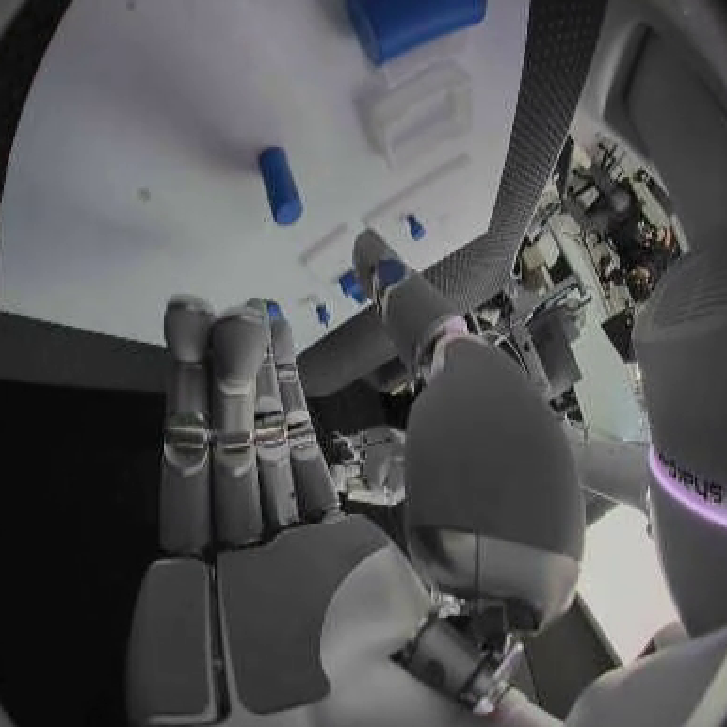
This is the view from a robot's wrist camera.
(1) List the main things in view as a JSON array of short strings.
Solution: ["robot hand", "white tabletop", "blue cylinders", "small blue pieces", "pale rectangular frame", "robot body part with a glowing strip", "cluttered background"]
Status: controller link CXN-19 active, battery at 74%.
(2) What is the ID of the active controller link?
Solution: The active controller link is CXN-19.
(3) Tell me the distance between the camera and the surface at column 396, row 91. Give it in mm.
Solution: Approx. 123 millimetres.
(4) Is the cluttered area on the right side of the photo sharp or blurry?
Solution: Somewhat blurry
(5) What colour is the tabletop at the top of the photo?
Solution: The tabletop is white.
